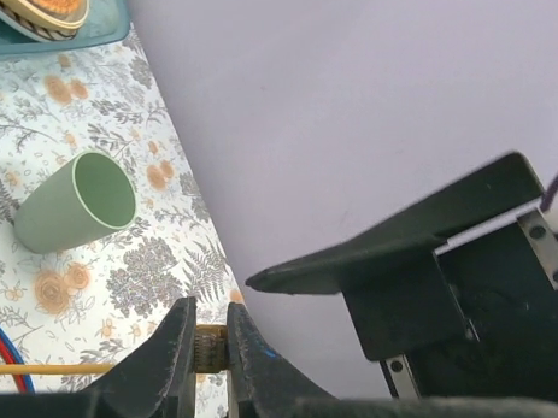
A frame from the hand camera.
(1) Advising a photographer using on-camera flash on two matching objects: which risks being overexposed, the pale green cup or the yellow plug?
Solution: the yellow plug
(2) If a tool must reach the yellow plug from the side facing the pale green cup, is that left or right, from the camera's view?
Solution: left
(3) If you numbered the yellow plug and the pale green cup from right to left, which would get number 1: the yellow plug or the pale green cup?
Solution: the yellow plug
